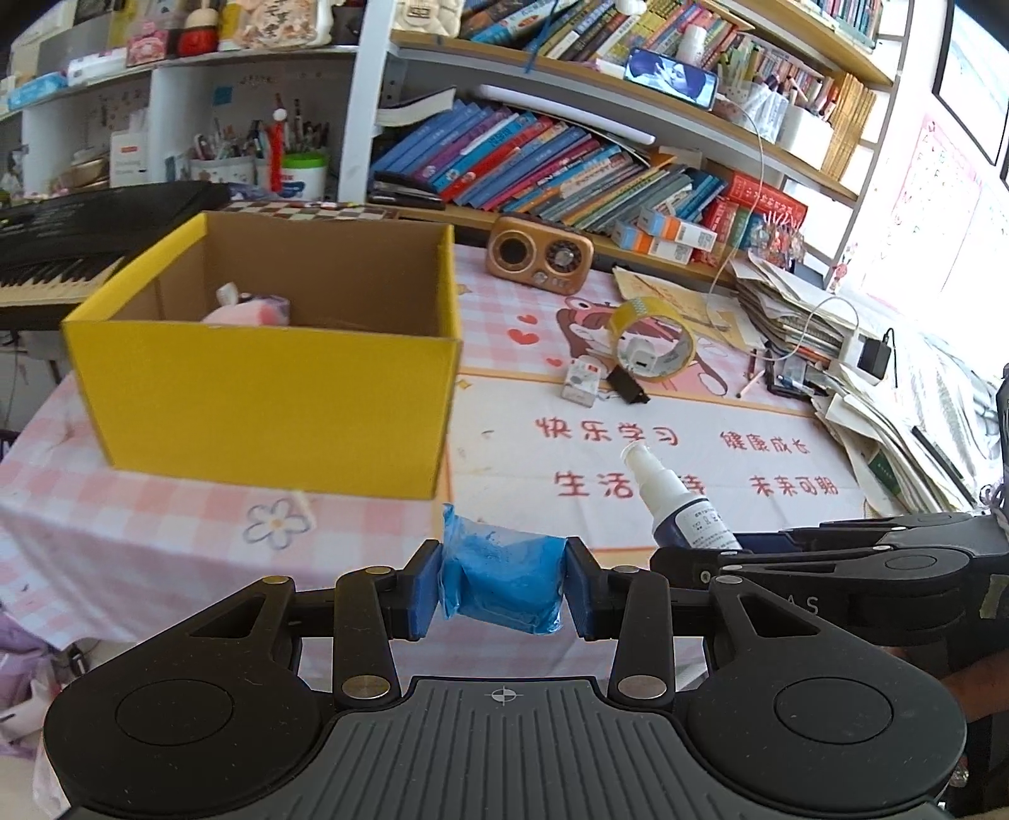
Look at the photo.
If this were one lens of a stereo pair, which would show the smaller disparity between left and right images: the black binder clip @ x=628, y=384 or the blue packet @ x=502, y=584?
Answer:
the black binder clip
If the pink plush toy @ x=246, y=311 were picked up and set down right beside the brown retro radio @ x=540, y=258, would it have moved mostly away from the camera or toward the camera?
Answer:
away from the camera
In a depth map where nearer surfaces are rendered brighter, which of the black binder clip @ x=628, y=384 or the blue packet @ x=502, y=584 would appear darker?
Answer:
the black binder clip
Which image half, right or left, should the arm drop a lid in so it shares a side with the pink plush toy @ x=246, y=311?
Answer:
left
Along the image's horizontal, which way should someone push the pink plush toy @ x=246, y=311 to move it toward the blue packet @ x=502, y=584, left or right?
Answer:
right
